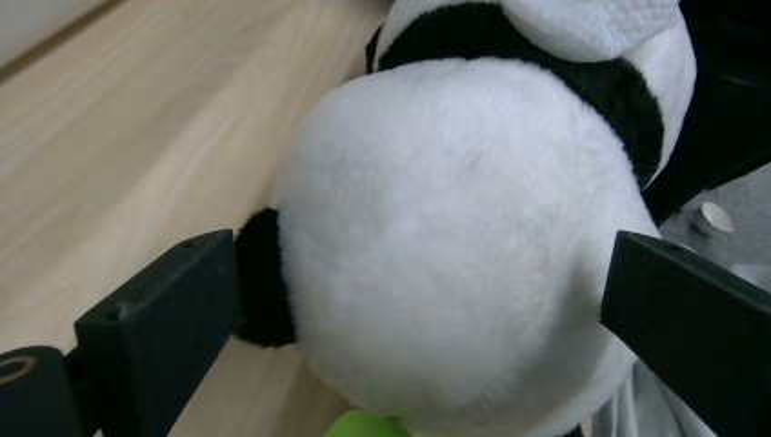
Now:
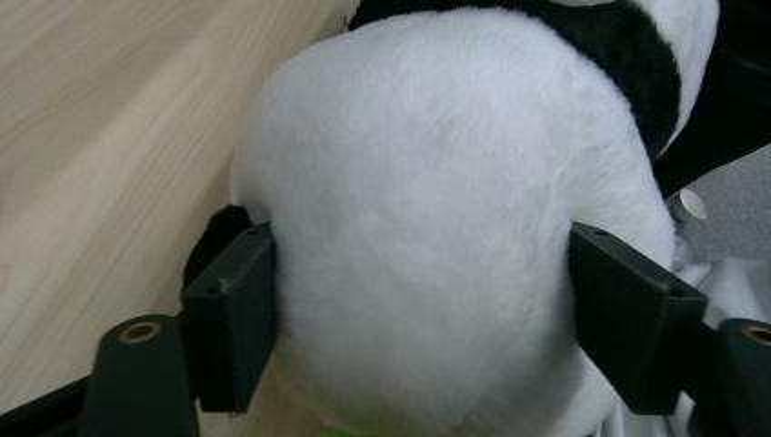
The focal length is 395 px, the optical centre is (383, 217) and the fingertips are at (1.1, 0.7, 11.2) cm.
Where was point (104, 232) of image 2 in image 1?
[153, 253]
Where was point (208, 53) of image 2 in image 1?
[235, 99]
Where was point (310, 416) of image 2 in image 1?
[338, 397]
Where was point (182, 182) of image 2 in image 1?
[217, 210]
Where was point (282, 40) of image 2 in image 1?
[298, 85]
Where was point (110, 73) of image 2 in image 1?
[154, 122]
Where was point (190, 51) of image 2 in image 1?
[219, 99]
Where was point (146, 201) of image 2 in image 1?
[187, 226]
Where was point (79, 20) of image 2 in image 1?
[129, 80]
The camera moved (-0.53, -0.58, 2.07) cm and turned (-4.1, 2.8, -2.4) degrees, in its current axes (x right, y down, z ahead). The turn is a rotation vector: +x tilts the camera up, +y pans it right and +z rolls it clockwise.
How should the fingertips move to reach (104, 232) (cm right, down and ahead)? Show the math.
In image 1: (153, 253)
Lens distortion: small
Corrected for the turn = (153, 253) rotated by (4.1, -2.8, 2.4) degrees = (126, 215)
Parallax in x = 126 − 104 = 22 px
Pixels from centre = 126 − 383 = -257 px
Depth = (focal length × move right − pixels from centre × move ahead) ÷ parallax = (395 × (-0.53) − (-257) × 2.07) ÷ 22 = (-209.35 − (-531.99)) ÷ 22 = 322.64 ÷ 22 = 14.7 cm
Right of the camera = (x − centre x) × depth ÷ focal length = (104 − 383) × 14.7 ÷ 395 = -10.4 cm
Down from the camera = (y − centre y) × depth ÷ focal length = (232 − 217) × 14.7 ÷ 395 = 0.6 cm
From the fingertips = (right, down, depth) − fingertips = (-10.4, 0.6, 14.7) − (1.1, 0.7, 11.2) = (-11.5, -0.1, 3.5) cm
Is that point where the fingertips would close? no
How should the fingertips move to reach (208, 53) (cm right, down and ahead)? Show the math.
In image 1: (235, 99)
Lens distortion: small
Corrected for the turn = (235, 99) rotated by (4.1, -2.8, 2.4) degrees = (214, 58)
Parallax in x = 214 − 208 = 6 px, too small to triangulate
Estimated depth ≈ 19.4 cm
Right of the camera = (x − centre x) × depth ÷ focal length = (208 − 383) × 19.4 ÷ 395 = -8.6 cm
Down from the camera = (y − centre y) × depth ÷ focal length = (53 − 217) × 19.4 ÷ 395 = -8.1 cm
From the fingertips = (right, down, depth) − fingertips = (-8.6, -8.1, 19.4) − (1.1, 0.7, 11.2) = (-9.7, -8.8, 8.2) cm
Is that point where the fingertips would close? no
